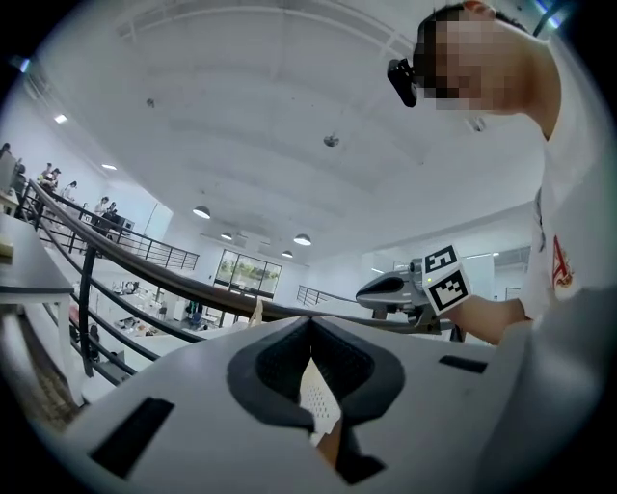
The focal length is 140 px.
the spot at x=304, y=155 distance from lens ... 2.84 m.
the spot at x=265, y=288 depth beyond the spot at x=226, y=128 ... 4.12 m.
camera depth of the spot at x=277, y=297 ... 6.43 m.
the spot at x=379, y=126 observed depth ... 1.83 m.
